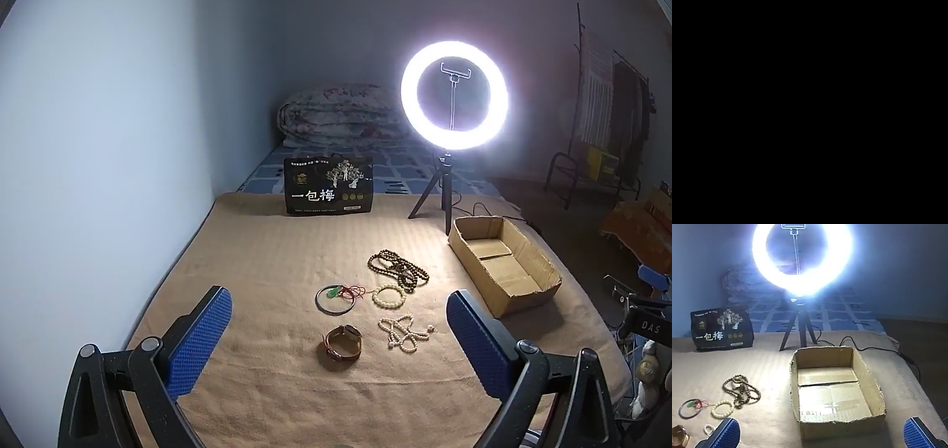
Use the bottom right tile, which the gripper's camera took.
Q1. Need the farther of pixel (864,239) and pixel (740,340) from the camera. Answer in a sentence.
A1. Pixel (864,239) is deeper.

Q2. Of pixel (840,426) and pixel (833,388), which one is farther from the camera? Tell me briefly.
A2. Looks like pixel (833,388).

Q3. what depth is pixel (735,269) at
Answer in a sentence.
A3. The camera is 48.4 inches from pixel (735,269).

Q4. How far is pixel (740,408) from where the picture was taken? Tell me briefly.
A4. Estimated at 16.2 inches.

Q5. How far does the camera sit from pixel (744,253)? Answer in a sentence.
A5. It's about 57.5 inches away.

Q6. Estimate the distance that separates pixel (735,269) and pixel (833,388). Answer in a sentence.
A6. My estimate is 44.3 inches.

